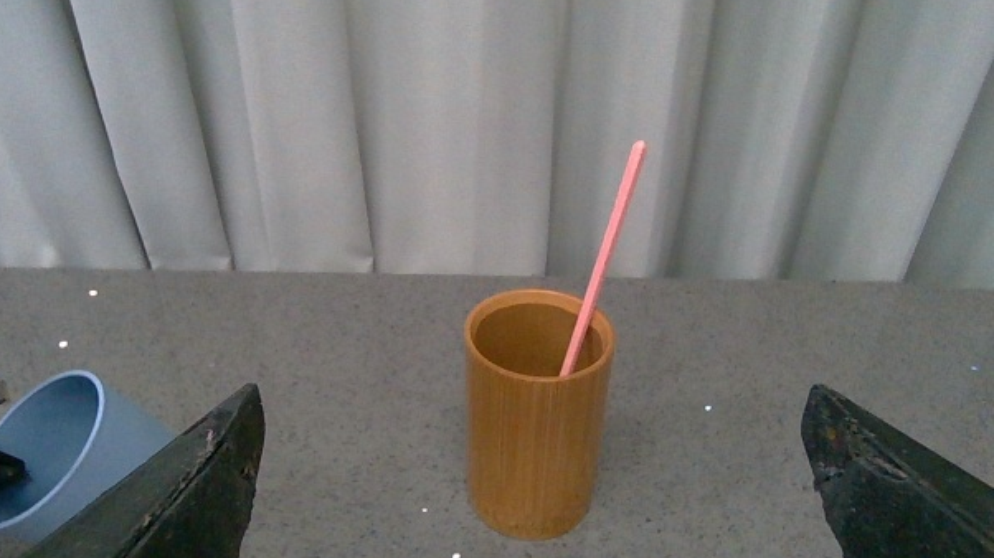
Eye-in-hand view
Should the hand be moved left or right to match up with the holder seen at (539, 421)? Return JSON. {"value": "right"}
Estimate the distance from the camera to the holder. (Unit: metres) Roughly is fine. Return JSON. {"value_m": 0.34}
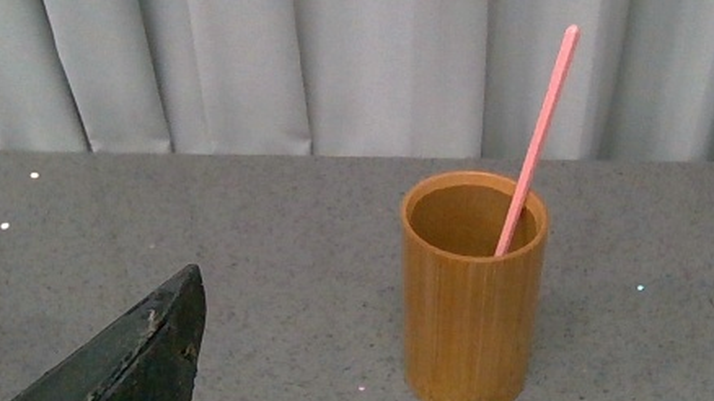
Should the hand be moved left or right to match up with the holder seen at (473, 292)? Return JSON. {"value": "right"}
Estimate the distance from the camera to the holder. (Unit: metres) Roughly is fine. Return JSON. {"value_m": 0.34}
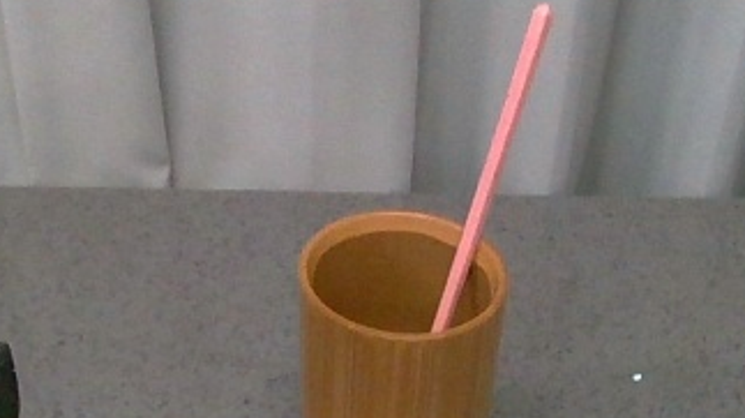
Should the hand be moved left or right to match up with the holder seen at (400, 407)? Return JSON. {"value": "right"}
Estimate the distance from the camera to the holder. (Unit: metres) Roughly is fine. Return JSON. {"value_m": 0.35}
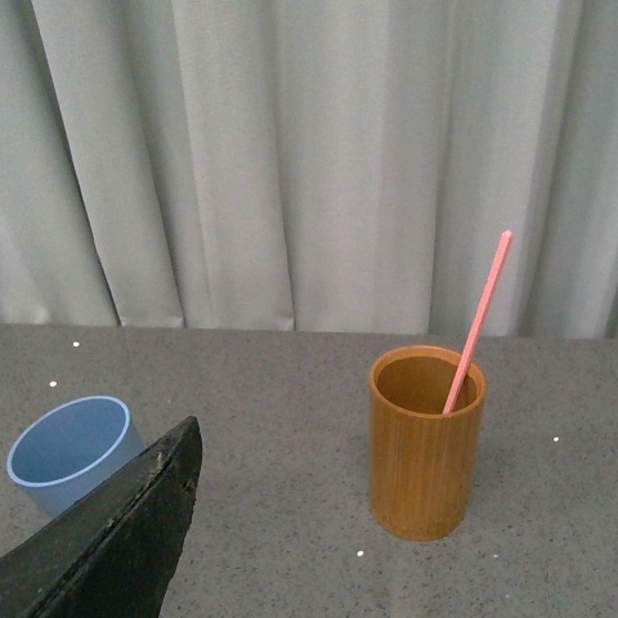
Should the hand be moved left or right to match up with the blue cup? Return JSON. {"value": "left"}
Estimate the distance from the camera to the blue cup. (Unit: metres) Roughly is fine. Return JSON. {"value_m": 0.38}
